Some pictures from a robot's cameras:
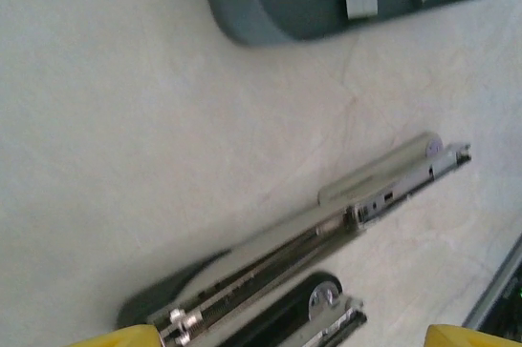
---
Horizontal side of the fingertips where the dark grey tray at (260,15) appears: left
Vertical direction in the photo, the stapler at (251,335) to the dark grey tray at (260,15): up.
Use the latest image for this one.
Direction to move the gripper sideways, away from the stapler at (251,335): right.
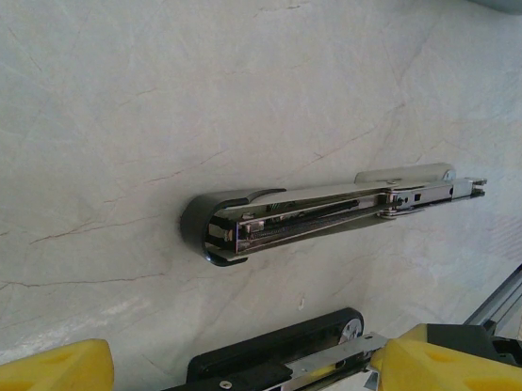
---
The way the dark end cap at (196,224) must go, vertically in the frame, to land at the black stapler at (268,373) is down.
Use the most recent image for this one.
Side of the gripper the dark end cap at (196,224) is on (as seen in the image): left
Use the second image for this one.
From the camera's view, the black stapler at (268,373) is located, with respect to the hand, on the right.
